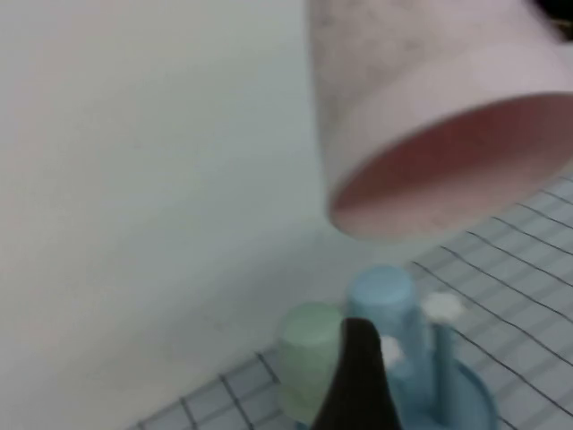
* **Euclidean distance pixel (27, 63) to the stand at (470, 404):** 48 cm
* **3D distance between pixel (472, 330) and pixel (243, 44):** 40 cm
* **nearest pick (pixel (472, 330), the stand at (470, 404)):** the stand at (470, 404)
